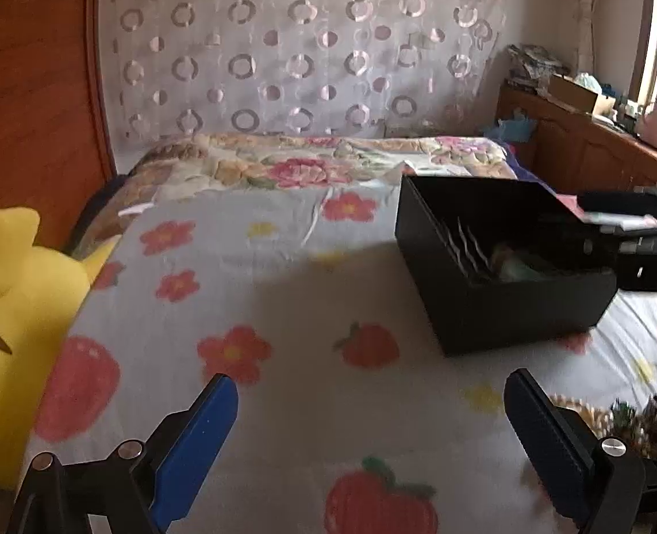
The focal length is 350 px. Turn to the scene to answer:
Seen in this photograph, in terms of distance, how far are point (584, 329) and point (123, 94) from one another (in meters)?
2.261

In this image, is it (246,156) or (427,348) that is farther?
(246,156)

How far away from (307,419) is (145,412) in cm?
8.9

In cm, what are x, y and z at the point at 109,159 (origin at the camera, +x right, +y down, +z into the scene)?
(-76.9, -36.9, 101.6)

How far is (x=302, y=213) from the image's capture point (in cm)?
32.0

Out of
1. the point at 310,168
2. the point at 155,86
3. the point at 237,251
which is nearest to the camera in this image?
the point at 237,251

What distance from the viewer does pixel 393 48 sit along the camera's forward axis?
5.614ft

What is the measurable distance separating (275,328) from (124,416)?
0.347 feet

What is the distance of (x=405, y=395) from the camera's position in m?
0.173

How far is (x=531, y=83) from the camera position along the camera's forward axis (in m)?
1.648

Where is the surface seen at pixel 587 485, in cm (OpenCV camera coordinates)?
(5.4, 4.8, 5.0)

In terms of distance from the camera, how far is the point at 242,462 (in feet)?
0.470

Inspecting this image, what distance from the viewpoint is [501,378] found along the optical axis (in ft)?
0.580

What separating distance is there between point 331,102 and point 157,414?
201.1 centimetres

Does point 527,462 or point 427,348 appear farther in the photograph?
point 427,348

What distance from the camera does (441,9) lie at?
5.097 feet

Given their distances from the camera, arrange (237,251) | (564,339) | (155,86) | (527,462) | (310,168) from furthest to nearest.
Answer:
(155,86) → (310,168) → (237,251) → (564,339) → (527,462)

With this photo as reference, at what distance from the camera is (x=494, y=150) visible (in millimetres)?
1224

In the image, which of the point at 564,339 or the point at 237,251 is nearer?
the point at 564,339

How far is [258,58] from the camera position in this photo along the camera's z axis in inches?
65.92

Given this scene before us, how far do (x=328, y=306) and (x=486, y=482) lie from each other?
0.463 ft

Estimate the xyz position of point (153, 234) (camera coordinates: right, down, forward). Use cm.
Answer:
(-16.2, -3.0, 29.8)

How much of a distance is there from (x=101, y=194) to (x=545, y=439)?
1183mm
